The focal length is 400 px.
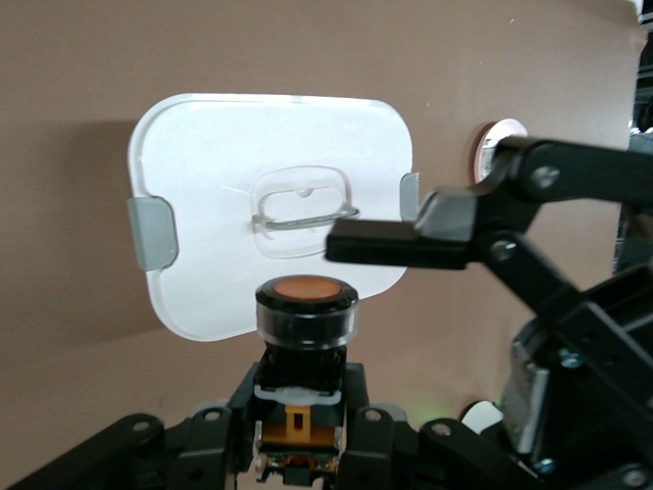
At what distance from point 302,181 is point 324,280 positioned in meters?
0.289

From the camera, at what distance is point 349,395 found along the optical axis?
0.435ft

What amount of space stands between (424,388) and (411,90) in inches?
23.04

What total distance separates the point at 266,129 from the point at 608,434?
13.69 inches

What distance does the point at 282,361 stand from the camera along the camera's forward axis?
127 mm

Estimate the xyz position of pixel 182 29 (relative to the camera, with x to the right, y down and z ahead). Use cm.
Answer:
(-17.6, -26.3, 46.9)

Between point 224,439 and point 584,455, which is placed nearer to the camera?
point 224,439

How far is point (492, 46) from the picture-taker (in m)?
0.772

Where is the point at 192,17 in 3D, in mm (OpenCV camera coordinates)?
(-166, -279, 473)

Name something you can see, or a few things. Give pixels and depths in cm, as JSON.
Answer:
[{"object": "box", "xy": [214, 204], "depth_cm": 37.2}, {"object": "orange switch", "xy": [306, 306], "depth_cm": 12.3}]

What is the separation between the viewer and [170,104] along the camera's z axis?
340 mm

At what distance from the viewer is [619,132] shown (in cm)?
112.1

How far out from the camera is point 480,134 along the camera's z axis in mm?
793

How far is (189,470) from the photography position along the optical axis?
8.7cm

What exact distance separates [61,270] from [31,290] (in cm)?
3.6

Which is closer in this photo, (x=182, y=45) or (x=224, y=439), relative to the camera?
(x=224, y=439)

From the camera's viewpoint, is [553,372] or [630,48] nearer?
[553,372]

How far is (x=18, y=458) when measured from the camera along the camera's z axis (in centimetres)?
44.9
